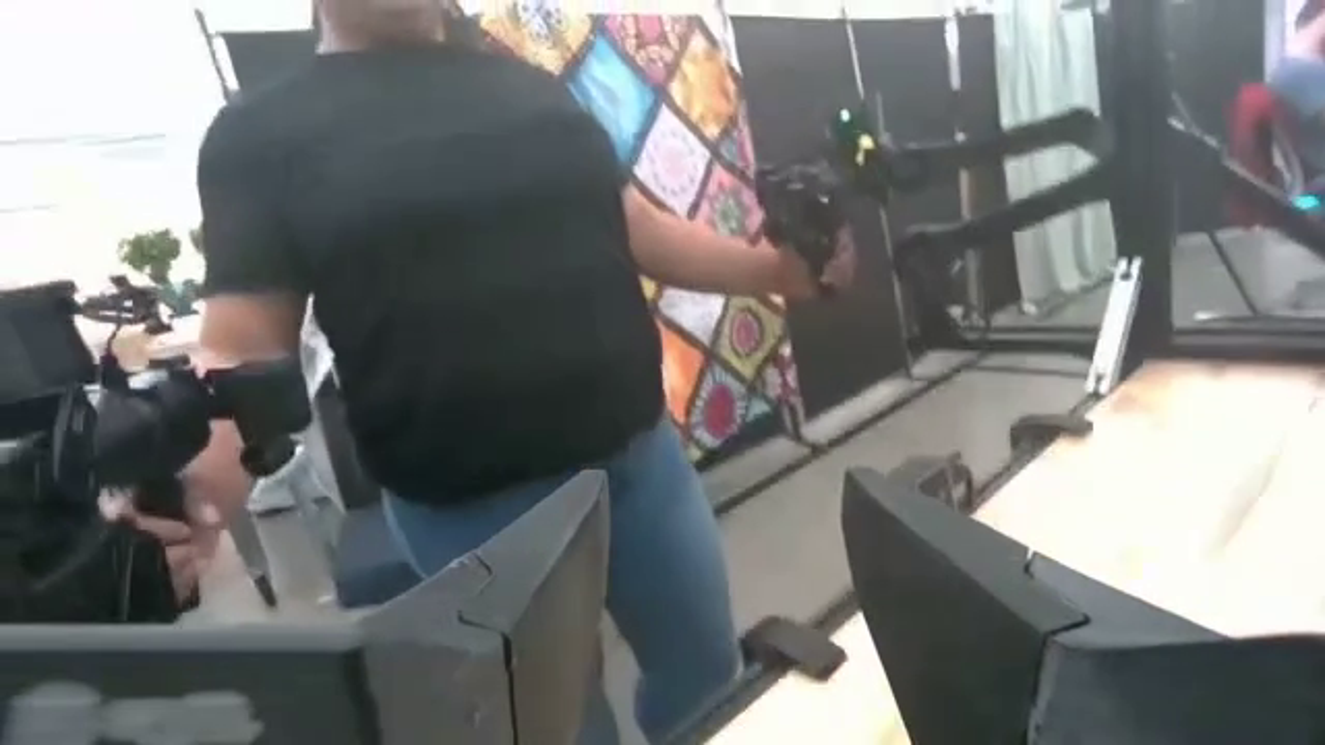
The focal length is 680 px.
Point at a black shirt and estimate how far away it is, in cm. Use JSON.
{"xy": [410, 183], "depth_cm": 63.0}
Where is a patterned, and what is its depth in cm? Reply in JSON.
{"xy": [646, 65], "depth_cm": 225.6}
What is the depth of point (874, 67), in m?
2.981
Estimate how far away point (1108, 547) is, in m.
0.419
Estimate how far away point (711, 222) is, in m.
2.492
